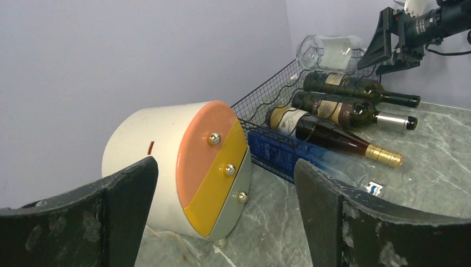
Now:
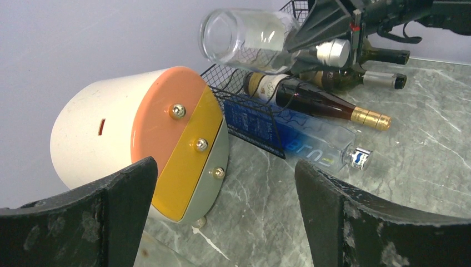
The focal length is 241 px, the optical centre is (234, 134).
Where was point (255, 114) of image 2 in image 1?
[277, 145]
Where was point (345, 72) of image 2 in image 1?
[360, 112]
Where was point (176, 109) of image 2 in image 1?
[213, 136]
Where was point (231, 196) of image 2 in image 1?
[251, 219]
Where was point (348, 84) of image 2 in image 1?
[363, 123]
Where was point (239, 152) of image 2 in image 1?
[259, 180]
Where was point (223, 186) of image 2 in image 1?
[243, 209]
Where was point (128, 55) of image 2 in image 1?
[166, 87]
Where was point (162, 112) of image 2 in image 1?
[201, 138]
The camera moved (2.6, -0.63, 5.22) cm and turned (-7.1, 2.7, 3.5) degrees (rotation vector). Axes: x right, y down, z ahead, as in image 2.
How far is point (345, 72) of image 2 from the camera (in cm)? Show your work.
Same point in image 1: (360, 112)
Lens distortion: small
Without the rotation = (360, 112) rotated by (7.1, -2.7, -3.5) degrees = (346, 75)
Parallax in y = 75 - 72 = 3 px, too small to triangulate
Estimated depth ≈ 50.0 cm
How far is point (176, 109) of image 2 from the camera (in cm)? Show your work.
Same point in image 1: (213, 136)
Lens distortion: small
Without the rotation = (213, 136) rotated by (7.1, -2.7, -3.5) degrees = (201, 108)
Parallax in x = 201 - 176 = 25 px
Pixels from centre = 201 - 234 = -33 px
Depth = (focal length * move right - pixels from centre * move ahead) / parallax = (241 * 2.6 - (-33) * 5.22) / 25 = (626.6 - (-172.26)) / 25 = 798.86 / 25 = 32.0 cm
